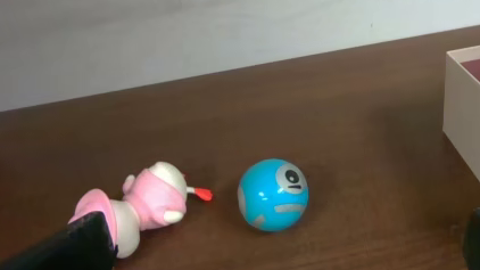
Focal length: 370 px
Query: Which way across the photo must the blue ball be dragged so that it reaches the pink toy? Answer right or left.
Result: left
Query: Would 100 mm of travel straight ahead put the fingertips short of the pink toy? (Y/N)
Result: Y
